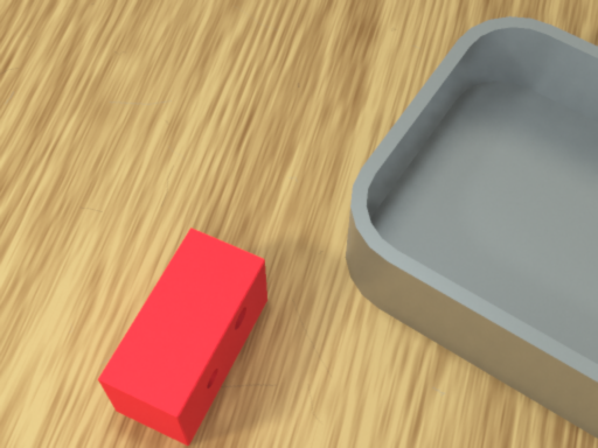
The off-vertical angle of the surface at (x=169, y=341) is 90°.
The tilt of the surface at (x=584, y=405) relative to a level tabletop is 90°.
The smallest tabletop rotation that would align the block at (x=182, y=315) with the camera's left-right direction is 65°.
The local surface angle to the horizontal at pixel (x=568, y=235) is 0°.
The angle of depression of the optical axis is 61°.
